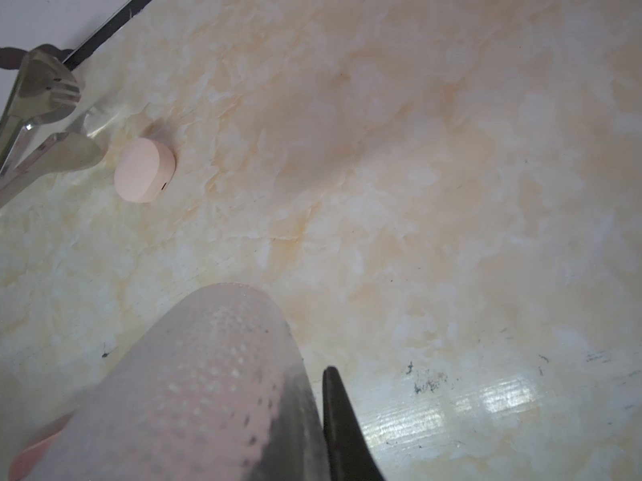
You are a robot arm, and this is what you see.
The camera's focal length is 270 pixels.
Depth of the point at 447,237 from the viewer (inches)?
8.1 in or so.
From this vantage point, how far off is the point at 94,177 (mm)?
That's 287 mm.
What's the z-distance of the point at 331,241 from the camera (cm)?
I'd estimate 22.6 cm.
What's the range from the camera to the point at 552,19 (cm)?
I'd estimate 18.3 cm.
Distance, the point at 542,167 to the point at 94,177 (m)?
Somewhere around 0.414 m.
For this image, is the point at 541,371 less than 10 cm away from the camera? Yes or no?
no
